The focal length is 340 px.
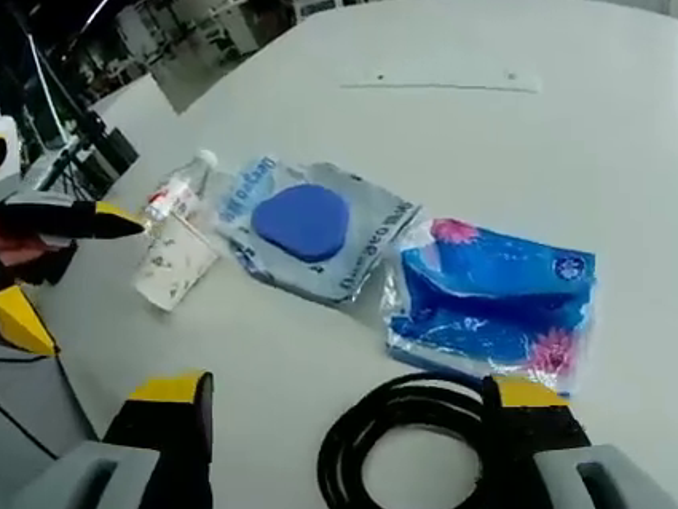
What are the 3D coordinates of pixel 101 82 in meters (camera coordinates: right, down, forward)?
(-3.842, -2.679, 3.861)

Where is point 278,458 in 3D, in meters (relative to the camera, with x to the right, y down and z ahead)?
(-0.042, 0.141, 0.199)

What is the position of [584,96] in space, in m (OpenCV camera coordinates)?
(0.304, -0.189, 0.299)

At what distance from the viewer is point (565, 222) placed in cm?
22.6

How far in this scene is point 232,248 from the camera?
0.33m

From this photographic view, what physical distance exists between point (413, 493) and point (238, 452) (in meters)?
0.13

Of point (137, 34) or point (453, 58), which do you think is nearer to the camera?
point (453, 58)

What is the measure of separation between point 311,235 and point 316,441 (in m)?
0.17

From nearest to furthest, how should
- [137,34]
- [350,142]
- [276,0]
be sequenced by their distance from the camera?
1. [350,142]
2. [276,0]
3. [137,34]

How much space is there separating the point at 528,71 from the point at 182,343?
1.762ft

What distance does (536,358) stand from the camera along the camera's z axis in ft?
0.58

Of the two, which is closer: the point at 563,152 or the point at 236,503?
the point at 236,503

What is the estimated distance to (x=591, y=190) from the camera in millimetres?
231

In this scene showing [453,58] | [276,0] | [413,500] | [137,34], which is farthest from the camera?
[137,34]

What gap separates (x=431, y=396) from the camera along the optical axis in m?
0.19

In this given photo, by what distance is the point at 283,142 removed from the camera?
1.425 ft

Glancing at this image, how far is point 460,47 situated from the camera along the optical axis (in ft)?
1.51

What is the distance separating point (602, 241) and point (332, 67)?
0.53 meters

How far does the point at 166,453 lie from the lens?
2.36 inches

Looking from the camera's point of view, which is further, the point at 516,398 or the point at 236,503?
the point at 236,503

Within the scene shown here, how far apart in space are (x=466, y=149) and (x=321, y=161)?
16.3 cm

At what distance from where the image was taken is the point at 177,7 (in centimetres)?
384.1

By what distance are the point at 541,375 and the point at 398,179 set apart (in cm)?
21.9
